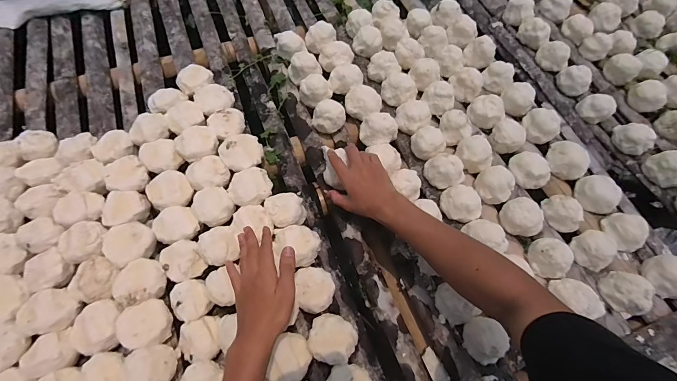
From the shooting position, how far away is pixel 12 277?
0.562m

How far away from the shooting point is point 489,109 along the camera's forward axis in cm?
71.4

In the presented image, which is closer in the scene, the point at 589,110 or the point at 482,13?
the point at 589,110

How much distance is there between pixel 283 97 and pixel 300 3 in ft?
1.045

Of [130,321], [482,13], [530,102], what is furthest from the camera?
[482,13]

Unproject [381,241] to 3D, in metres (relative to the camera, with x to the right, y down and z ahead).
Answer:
(0.084, 0.101, 0.690)

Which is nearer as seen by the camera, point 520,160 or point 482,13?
point 520,160

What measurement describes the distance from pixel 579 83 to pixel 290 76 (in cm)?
63.3

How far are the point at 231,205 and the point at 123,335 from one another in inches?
9.90

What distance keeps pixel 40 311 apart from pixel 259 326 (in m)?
0.354

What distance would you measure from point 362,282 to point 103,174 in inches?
19.66

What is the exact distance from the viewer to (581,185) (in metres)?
0.659

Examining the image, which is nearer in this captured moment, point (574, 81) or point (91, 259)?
point (91, 259)

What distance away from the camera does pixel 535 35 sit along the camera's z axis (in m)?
0.823

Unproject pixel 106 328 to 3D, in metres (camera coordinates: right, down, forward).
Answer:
(-0.348, 0.207, 0.529)

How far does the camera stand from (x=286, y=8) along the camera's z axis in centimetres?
89.5

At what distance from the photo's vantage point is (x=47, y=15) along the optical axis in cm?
84.5

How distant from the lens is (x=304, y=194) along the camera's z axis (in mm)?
685

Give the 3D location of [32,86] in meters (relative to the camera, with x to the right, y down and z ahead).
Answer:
(-0.673, -0.228, 0.774)

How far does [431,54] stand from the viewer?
83.0cm

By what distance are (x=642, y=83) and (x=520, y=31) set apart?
0.279 metres

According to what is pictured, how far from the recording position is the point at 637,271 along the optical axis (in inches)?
23.93

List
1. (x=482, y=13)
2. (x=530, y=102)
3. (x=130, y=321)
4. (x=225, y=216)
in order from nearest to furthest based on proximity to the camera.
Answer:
(x=130, y=321) → (x=225, y=216) → (x=530, y=102) → (x=482, y=13)
